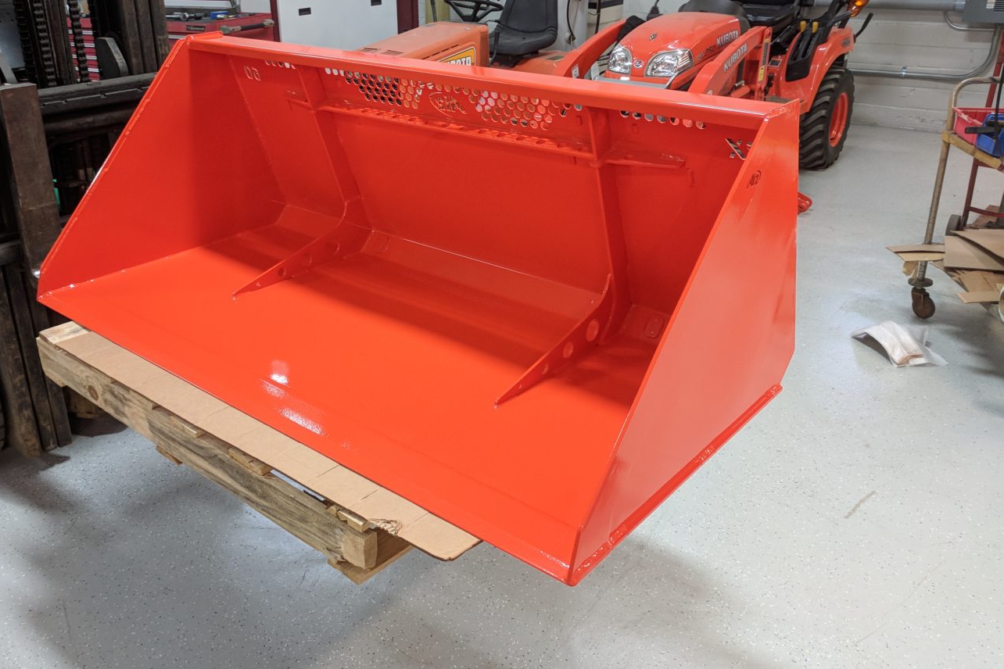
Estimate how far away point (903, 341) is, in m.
3.373
